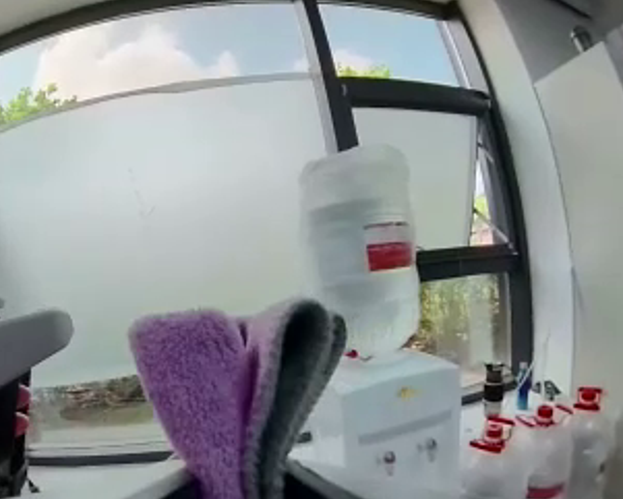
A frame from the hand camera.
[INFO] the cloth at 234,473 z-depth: 7.4 centimetres
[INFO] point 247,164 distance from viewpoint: 129.0 centimetres
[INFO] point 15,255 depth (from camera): 99.0 centimetres
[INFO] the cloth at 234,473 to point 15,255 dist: 155.1 centimetres
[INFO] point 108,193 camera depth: 113.3 centimetres
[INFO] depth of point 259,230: 127.0 centimetres
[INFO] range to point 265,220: 128.1 centimetres
